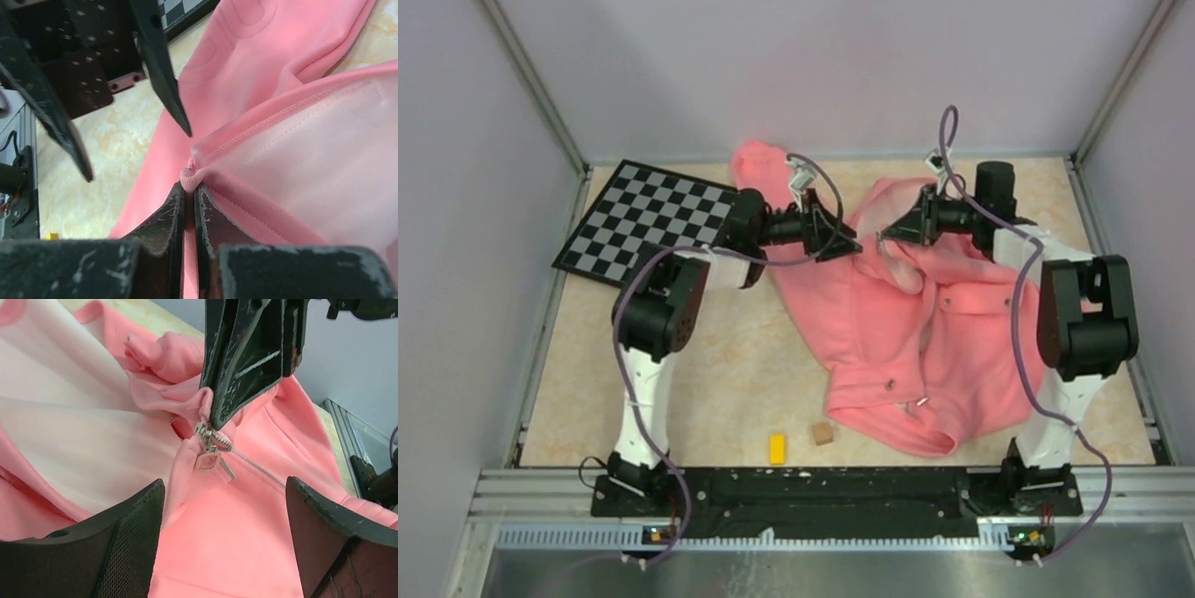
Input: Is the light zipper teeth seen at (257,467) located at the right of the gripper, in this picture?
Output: yes
